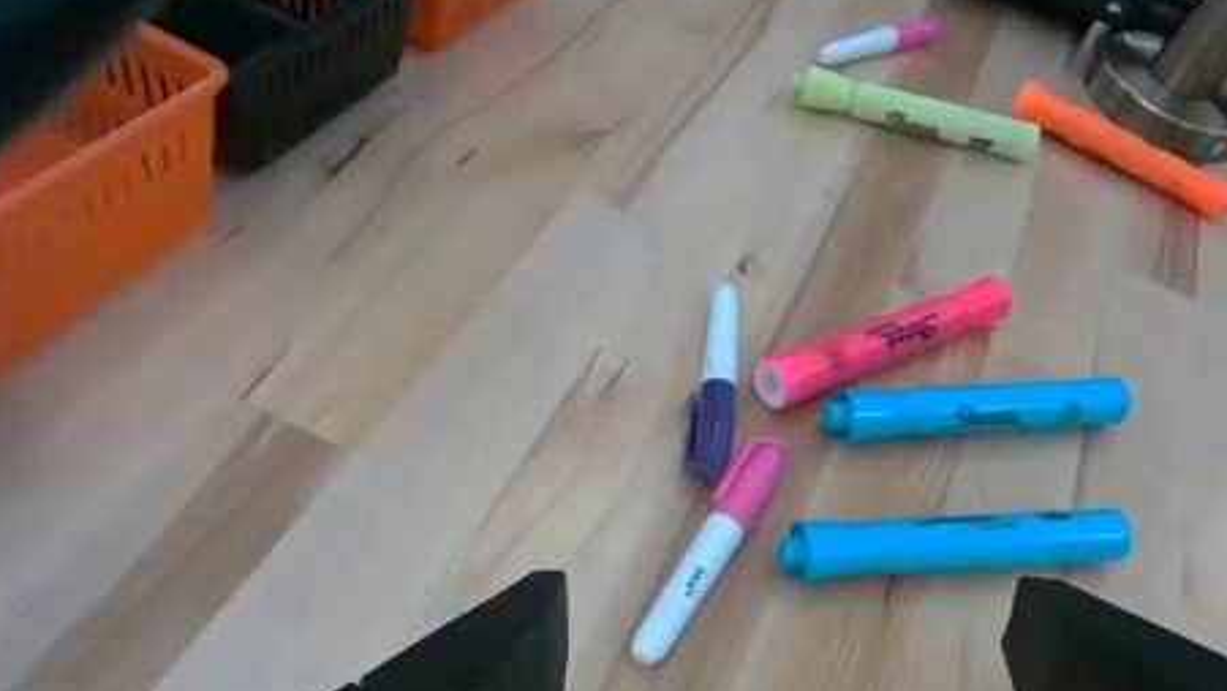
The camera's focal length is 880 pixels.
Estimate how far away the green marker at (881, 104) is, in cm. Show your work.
True size ≈ 12.2 cm
Edge pixels: (796, 83), (1036, 144)
Size in the image = sqrt((1036 - 796)^2 + (144 - 83)^2) = 248 px
Distance = focal length * true size / size in the image = 880 * 12.2 / 248 = 43.3 cm
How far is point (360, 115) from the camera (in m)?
0.350
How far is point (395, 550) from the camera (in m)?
0.249
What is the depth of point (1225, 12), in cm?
45.2
